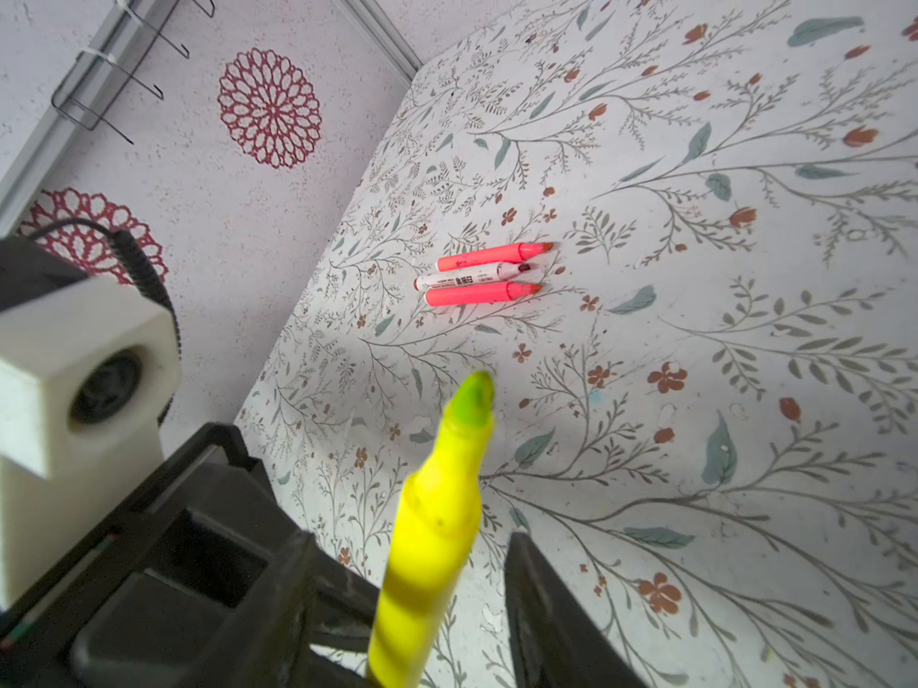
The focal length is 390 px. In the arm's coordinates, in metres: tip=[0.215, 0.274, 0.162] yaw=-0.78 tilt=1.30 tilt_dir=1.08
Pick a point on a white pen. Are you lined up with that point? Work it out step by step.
White pen: at (485, 273)
Where the gripper would land if it went straight down: (639, 612)
Offset right in the image: about -0.030 m
Offset up in the image: about 0.222 m
Image right, in the arm's axes = (cos(yaw), sin(yaw)) = (cos(-0.78), sin(-0.78)) = (0.711, -0.703)
Image up, in the arm's axes = (-sin(yaw), cos(yaw)) = (0.703, 0.711)
Move = offset right * image right + offset up * image up = -0.030 * (0.711, -0.703) + 0.222 * (0.703, 0.711) = (0.135, 0.179) m
Target = tip + move = (0.215, 0.274) + (0.135, 0.179) = (0.350, 0.453) m
Distance to move = sqrt(0.135^2 + 0.179^2) = 0.224 m
Lined up (within 0.02 m)? 0.224 >= 0.02, so no
